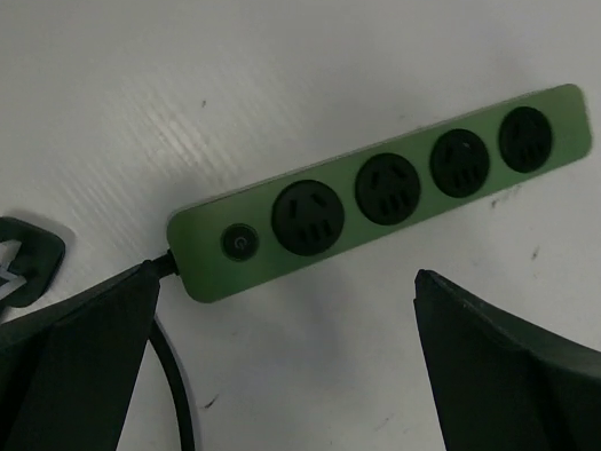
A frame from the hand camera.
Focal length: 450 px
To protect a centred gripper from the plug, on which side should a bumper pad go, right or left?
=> left
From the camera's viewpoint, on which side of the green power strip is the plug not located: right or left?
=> right
